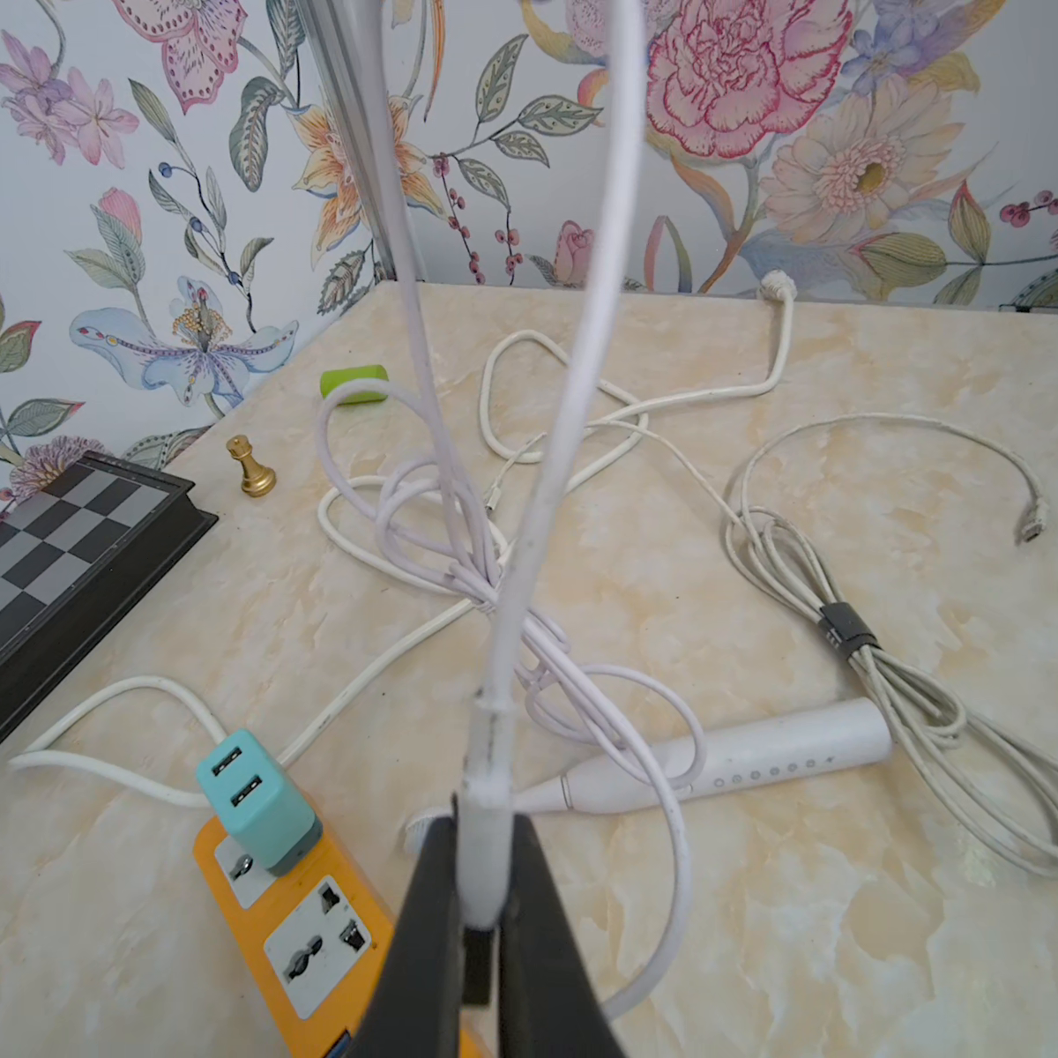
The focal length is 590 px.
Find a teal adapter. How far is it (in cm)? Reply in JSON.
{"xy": [259, 806], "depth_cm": 23.0}
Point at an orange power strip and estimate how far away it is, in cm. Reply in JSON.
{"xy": [307, 920], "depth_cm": 23.8}
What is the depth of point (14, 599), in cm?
41.5
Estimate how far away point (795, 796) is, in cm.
25.7
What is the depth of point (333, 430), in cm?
53.9
